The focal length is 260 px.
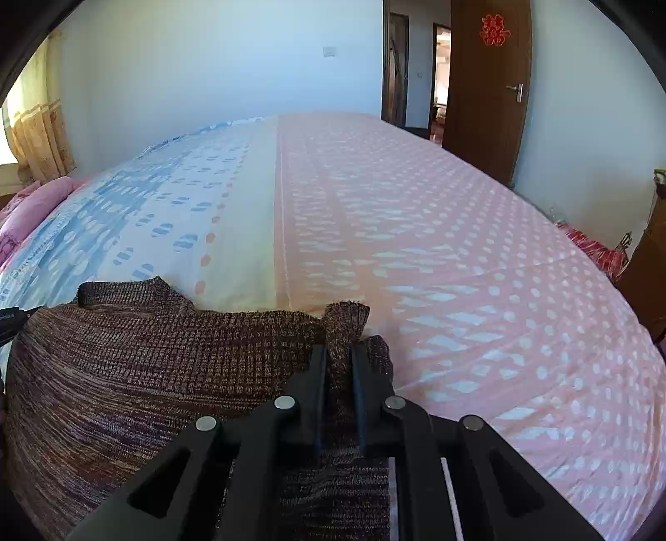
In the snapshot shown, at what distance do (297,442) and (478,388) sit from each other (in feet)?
0.35

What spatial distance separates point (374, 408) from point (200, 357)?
3.81 inches

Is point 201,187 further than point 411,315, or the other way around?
point 201,187

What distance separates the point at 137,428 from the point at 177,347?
0.06 m

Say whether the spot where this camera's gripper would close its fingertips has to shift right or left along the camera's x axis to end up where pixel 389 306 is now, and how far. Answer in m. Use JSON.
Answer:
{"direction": "right", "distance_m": 0.033}

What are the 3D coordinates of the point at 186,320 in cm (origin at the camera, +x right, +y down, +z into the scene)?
(-9.5, 2.2, 14.3)

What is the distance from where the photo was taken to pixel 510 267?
0.622ft

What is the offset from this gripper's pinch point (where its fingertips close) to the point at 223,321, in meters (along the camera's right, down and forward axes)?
(-0.068, -0.016, 0.012)

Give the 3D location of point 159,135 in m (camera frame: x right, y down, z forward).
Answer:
(-1.387, -1.192, 1.382)

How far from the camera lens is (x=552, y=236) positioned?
0.774 feet

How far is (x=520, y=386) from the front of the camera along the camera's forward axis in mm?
113

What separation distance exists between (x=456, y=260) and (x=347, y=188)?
0.17 metres

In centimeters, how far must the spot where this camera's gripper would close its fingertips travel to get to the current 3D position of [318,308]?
4.2

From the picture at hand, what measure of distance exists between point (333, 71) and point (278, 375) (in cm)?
211.9

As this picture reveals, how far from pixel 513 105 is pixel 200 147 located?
2.03 metres

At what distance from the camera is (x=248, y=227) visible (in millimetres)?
237

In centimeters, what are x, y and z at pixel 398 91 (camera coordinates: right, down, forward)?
(89.6, -277.7, 277.0)

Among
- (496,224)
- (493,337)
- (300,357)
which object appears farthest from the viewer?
(496,224)

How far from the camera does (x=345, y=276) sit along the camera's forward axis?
0.18m

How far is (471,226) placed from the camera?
23.5cm

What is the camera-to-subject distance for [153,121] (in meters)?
1.29

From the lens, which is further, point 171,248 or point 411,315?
point 171,248

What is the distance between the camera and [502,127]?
1377 mm

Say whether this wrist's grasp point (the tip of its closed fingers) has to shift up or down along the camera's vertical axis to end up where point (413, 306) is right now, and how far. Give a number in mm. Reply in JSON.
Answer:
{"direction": "up", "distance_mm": 23}

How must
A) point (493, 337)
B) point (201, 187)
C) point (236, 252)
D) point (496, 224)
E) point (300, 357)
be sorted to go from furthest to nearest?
point (201, 187)
point (496, 224)
point (236, 252)
point (493, 337)
point (300, 357)

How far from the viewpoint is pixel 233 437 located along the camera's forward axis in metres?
0.06

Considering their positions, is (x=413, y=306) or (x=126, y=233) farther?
(x=126, y=233)
